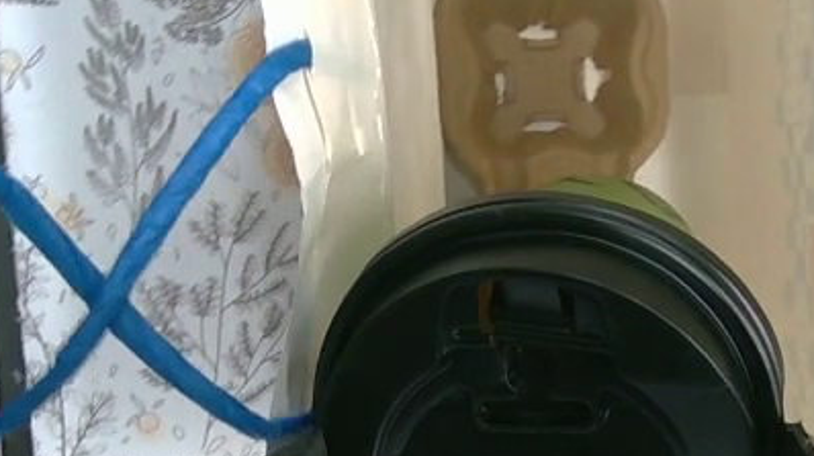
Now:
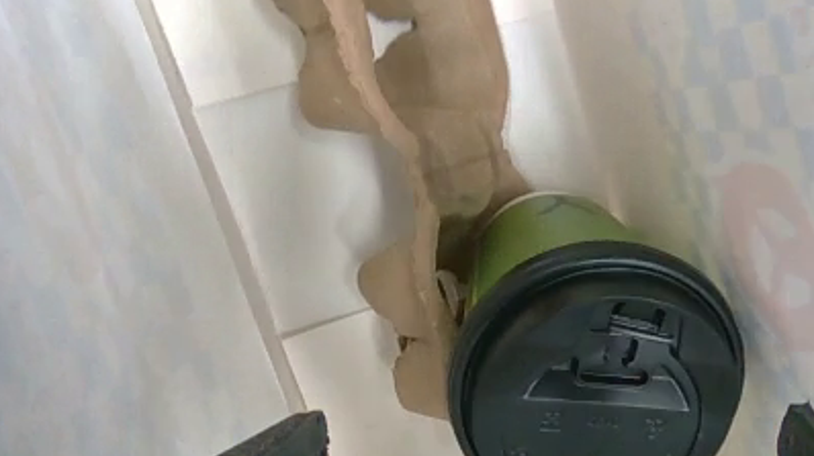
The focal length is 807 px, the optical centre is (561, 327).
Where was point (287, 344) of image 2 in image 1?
hidden
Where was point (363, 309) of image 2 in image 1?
hidden
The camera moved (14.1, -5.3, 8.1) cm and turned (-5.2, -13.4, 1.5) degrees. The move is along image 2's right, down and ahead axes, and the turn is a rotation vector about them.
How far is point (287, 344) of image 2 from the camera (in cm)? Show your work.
Same point in image 1: hidden, so can't triangulate
Depth by eye ≈ 33.7 cm
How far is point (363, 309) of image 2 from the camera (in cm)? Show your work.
Same point in image 1: hidden, so can't triangulate
Depth by eye ≈ 34.2 cm
